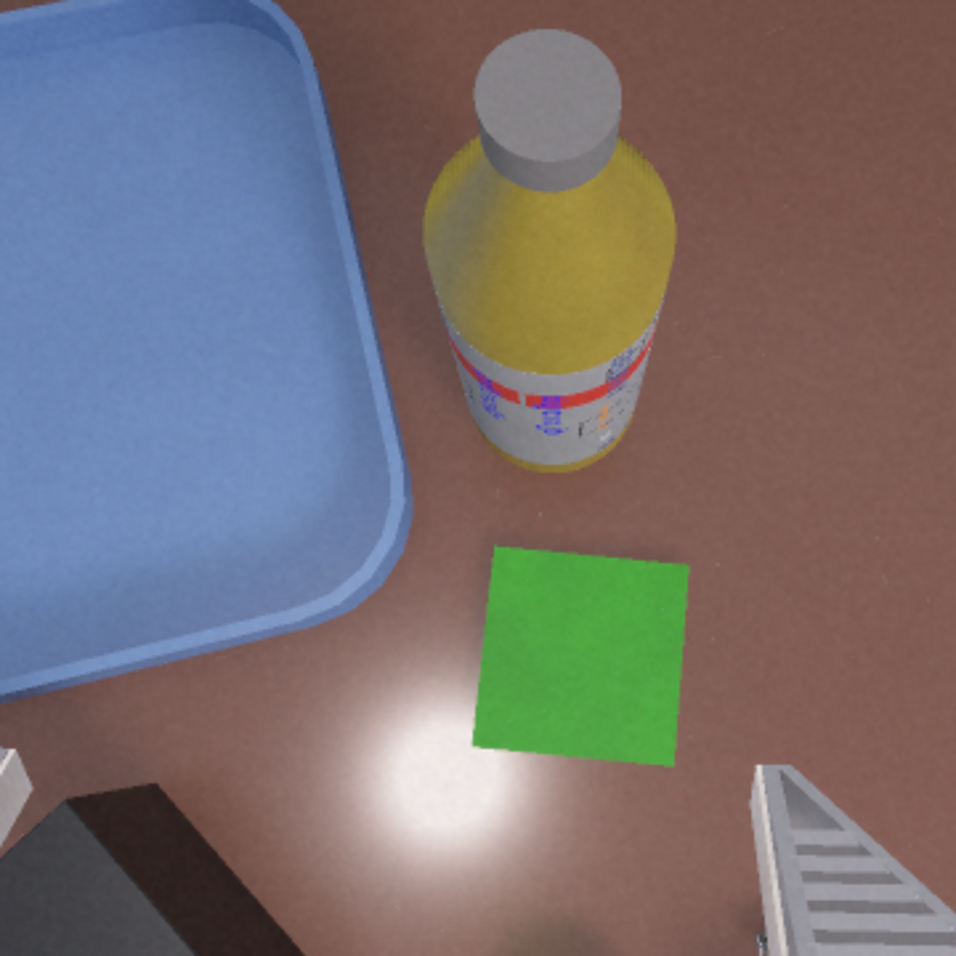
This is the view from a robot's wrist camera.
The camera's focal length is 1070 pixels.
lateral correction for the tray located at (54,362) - left
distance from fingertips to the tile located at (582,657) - 27.7 cm
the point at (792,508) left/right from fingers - right by 9.4 cm
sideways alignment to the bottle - right by 1.0 cm
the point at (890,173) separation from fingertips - 39.2 cm
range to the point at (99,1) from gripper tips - 41.3 cm
